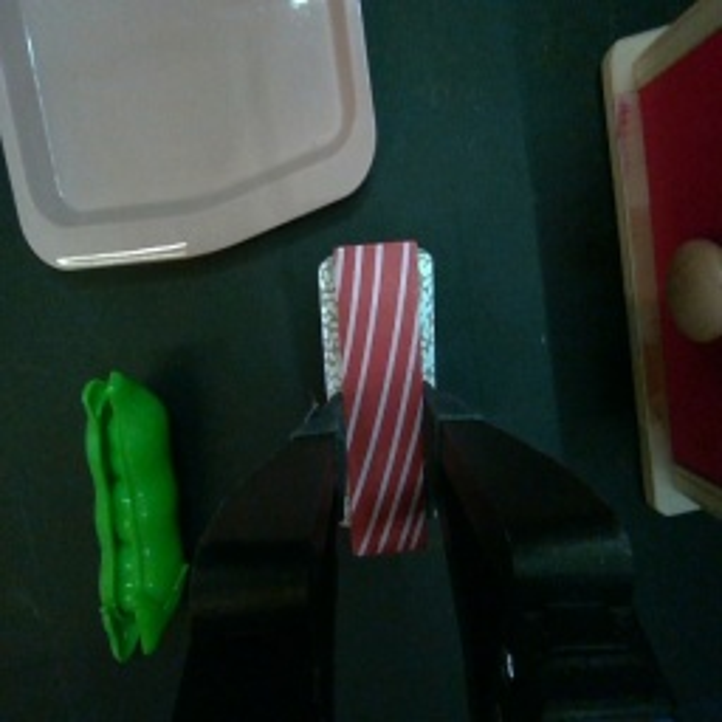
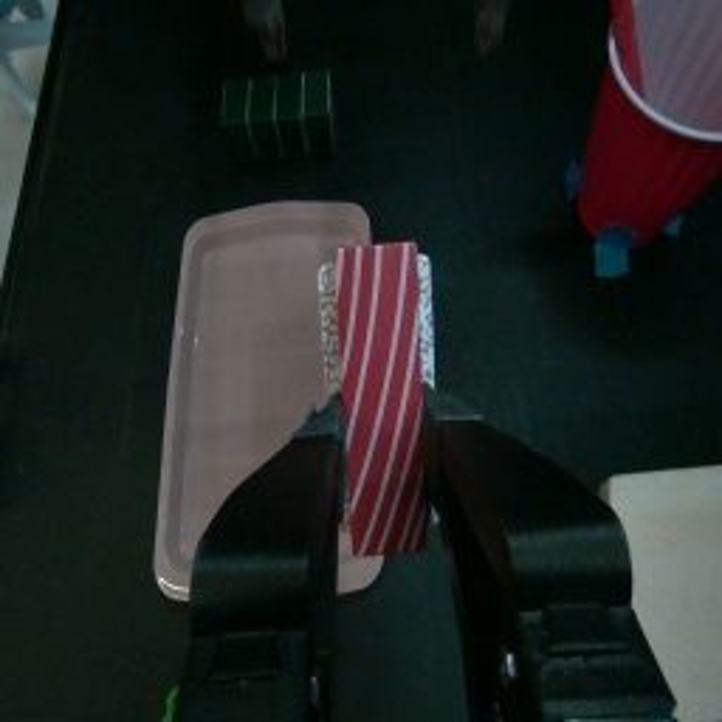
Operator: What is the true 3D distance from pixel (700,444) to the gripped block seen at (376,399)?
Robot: 24.6 centimetres
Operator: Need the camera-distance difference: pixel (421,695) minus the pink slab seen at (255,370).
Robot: -6.3 centimetres
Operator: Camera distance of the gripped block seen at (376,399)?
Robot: 11.6 centimetres
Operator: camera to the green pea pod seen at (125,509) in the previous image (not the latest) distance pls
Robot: 14.6 centimetres
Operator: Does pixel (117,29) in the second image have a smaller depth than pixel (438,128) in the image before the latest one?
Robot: no
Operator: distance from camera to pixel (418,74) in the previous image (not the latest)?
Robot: 16.0 centimetres
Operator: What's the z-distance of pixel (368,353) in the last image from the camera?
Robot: 11.5 centimetres
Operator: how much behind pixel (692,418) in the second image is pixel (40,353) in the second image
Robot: 5.0 centimetres
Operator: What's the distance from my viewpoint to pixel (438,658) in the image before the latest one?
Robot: 17.3 centimetres
